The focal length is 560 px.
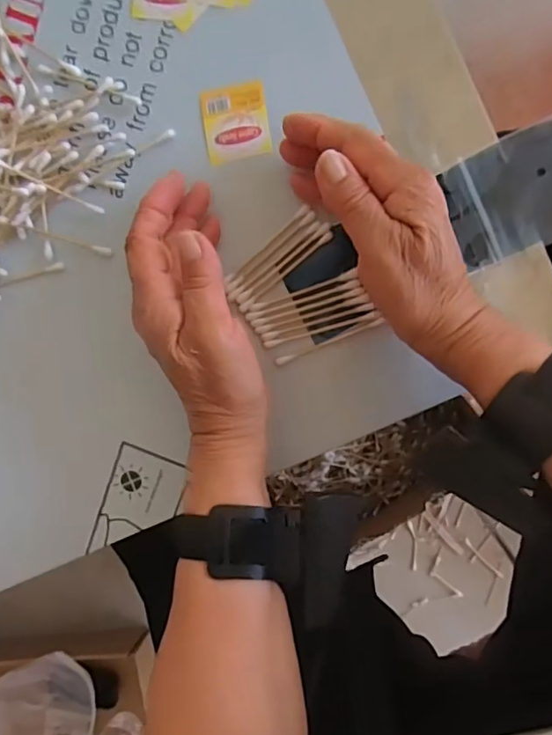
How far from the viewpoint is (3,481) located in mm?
382

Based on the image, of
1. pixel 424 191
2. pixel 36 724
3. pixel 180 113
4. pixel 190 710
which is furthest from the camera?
pixel 36 724

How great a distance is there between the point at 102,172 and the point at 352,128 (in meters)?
0.165

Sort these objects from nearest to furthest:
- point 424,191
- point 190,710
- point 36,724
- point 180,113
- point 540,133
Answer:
1. point 190,710
2. point 424,191
3. point 540,133
4. point 180,113
5. point 36,724

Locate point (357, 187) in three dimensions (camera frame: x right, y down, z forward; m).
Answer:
(0.040, -0.087, 0.274)

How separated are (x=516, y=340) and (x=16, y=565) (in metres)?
0.346

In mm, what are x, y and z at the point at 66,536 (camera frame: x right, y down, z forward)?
(-142, 115, 375)

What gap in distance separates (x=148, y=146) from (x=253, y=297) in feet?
0.376

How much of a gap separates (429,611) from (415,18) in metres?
0.728

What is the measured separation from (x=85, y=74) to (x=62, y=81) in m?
0.015

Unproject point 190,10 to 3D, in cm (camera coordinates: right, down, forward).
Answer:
(-5.2, -21.6, 34.8)

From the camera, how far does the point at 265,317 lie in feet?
1.156

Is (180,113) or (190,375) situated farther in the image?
(180,113)

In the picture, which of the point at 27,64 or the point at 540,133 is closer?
the point at 540,133

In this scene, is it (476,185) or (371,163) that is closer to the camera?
(371,163)

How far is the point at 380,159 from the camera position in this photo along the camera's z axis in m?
0.274

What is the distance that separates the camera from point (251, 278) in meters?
0.352

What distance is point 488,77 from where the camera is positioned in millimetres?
774

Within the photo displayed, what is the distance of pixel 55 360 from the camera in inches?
14.70

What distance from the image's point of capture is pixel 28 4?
1.175 feet

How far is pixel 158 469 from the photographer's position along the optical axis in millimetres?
367

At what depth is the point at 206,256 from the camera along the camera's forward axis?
0.286 metres

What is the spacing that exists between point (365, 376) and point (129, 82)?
23.4 cm
